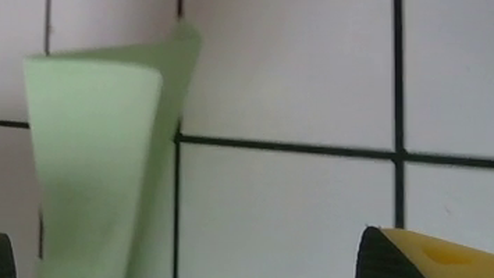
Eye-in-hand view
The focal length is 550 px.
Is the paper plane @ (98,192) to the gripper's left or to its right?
left
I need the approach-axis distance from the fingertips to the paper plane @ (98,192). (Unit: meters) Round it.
0.12
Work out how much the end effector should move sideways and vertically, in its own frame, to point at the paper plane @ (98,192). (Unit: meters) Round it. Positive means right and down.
[-0.04, 0.09]
